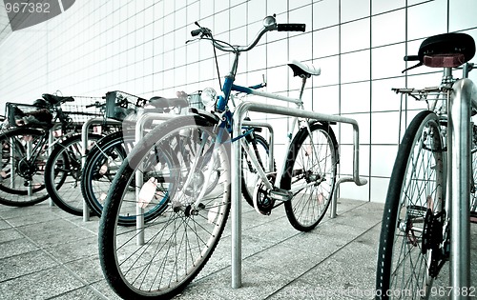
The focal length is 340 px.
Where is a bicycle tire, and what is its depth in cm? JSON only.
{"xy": [309, 172], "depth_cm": 210.8}
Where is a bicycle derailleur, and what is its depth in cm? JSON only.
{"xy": [435, 241], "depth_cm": 112.4}
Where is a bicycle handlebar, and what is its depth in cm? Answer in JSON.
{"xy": [242, 49], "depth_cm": 153.2}
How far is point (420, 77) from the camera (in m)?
2.575
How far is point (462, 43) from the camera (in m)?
1.120
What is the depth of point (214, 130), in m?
1.493
